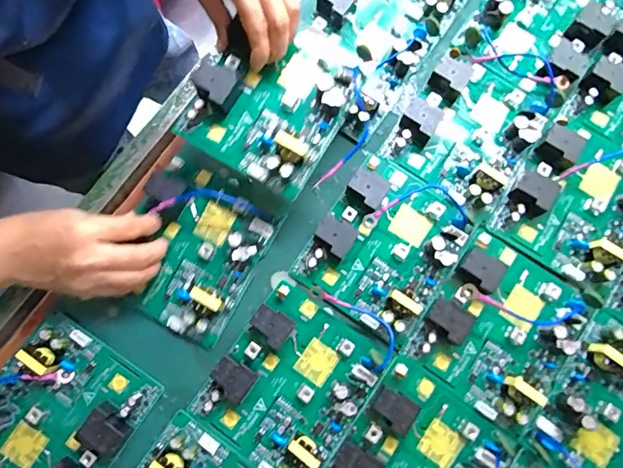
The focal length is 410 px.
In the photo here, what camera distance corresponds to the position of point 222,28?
325mm

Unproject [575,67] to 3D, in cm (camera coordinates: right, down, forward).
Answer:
(24.1, -15.1, 37.4)

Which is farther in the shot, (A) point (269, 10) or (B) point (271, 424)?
(B) point (271, 424)

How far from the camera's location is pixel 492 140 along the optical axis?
376 millimetres

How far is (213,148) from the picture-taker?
1.067 feet

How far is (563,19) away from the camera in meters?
0.39

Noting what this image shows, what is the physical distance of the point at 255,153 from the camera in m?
0.32

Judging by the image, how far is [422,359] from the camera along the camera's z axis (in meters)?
0.34

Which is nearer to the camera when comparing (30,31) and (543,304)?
(543,304)

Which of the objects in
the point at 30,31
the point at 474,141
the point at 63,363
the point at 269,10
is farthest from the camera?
the point at 30,31

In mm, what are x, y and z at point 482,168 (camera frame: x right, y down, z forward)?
(148, -57, 355)

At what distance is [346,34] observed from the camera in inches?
15.27

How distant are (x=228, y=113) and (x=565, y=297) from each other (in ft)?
1.04

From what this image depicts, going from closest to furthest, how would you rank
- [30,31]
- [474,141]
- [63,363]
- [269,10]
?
1. [269,10]
2. [63,363]
3. [474,141]
4. [30,31]

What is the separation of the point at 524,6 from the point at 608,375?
0.34 meters

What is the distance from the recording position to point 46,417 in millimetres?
327

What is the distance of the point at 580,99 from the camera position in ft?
1.24

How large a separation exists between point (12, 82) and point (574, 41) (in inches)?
20.66

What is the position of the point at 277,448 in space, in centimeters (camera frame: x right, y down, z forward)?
(-2.7, 16.9, 32.5)

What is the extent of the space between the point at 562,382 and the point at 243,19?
377mm

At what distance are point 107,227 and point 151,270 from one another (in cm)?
4.8

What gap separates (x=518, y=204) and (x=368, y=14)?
0.740ft

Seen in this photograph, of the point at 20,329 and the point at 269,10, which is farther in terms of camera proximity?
the point at 20,329
